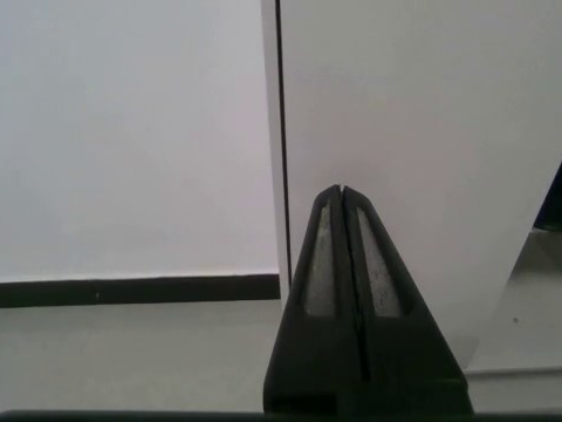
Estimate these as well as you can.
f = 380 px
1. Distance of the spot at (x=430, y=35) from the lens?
0.227 m
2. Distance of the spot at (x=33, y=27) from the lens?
0.476 m
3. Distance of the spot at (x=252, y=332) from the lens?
0.691 m
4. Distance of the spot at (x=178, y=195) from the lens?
0.612 m
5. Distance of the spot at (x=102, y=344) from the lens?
0.700 m
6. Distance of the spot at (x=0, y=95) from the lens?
0.527 m
